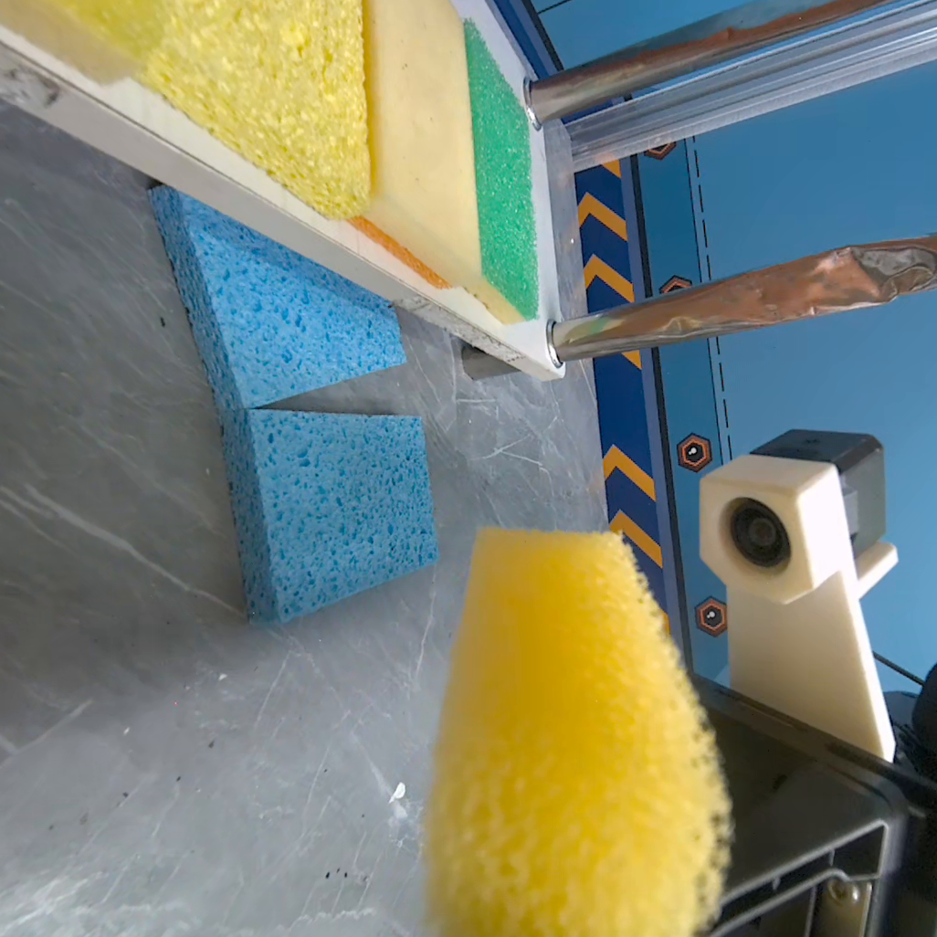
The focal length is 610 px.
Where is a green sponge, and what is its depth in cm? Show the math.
Position in the image: (498, 113)
Endpoints: (495, 60), (513, 308)
Span in the image = sqrt((513 - 495)^2 + (308 - 60)^2) = 249 px
Real span: about 11.8 cm
Depth = focal length * real span / span in the image = 610 * 11.8 / 249 = 28.9 cm
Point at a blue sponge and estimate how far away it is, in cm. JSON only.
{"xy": [333, 501], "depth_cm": 26.7}
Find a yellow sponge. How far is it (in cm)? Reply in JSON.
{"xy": [577, 798], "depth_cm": 7.5}
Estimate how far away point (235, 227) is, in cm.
23.5
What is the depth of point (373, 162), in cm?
20.5
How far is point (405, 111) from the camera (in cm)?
22.1
